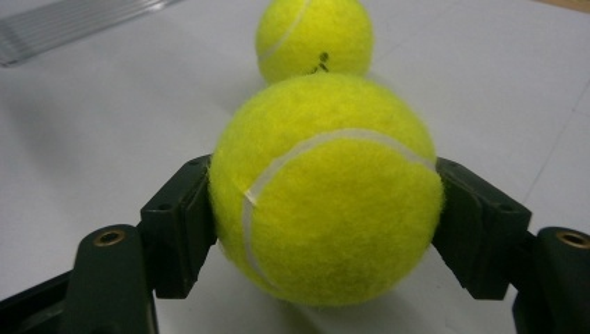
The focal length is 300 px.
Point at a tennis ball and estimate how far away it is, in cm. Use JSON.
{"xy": [313, 34], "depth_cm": 14.3}
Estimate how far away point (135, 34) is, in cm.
25.8
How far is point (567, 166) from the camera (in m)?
0.156
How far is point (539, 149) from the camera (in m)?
0.164
